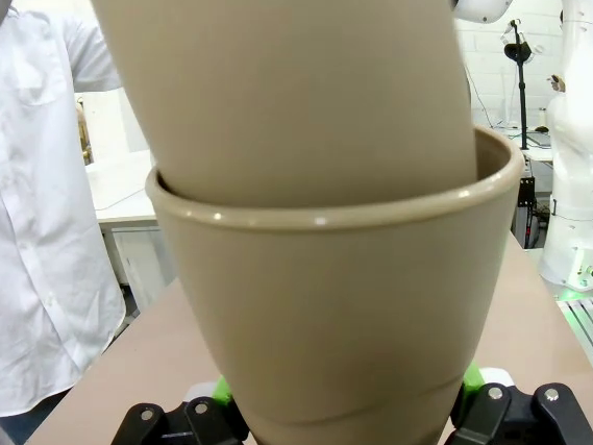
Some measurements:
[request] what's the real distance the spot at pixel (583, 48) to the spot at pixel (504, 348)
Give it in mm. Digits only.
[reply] 559
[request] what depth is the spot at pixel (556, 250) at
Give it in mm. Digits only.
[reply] 662
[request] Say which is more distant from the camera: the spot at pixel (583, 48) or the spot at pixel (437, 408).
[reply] spot at pixel (583, 48)
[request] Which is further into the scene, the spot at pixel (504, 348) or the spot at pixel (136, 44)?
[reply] spot at pixel (504, 348)
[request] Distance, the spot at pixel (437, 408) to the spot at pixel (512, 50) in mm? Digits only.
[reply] 2069
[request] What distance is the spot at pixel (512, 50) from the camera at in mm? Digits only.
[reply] 1586
